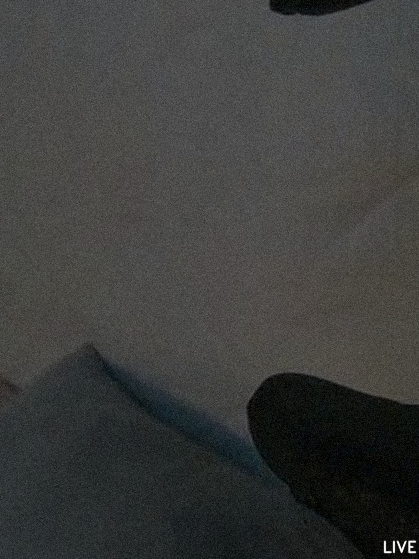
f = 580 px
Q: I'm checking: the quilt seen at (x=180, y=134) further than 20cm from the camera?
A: Yes.
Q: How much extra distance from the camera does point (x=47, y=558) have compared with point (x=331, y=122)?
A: Around 6.8cm.
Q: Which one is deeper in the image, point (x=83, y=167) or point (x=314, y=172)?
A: Point (x=83, y=167).
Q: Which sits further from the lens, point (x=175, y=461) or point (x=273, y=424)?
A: Point (x=175, y=461).
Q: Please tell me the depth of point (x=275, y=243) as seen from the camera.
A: Around 38.8cm.
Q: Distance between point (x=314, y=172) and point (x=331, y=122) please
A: Around 3.2cm.
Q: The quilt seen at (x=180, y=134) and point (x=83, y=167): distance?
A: Around 16.5cm.
